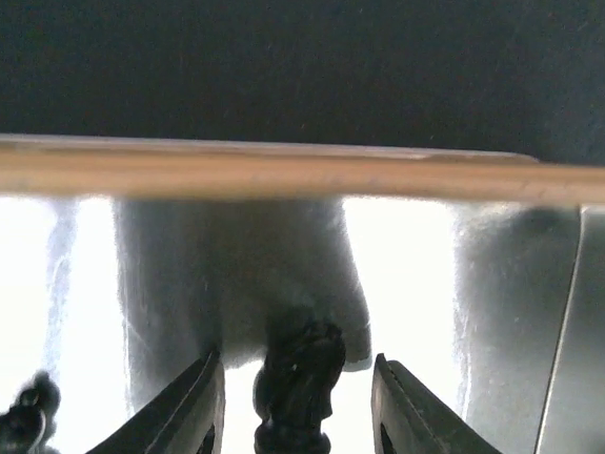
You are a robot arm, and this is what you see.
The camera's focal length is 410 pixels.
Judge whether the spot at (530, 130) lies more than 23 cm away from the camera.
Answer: No
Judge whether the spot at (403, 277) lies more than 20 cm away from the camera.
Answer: No
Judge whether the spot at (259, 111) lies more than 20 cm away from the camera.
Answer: No
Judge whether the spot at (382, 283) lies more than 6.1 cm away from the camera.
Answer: Yes
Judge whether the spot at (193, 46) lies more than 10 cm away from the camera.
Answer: No
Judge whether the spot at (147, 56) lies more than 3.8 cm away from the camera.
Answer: Yes
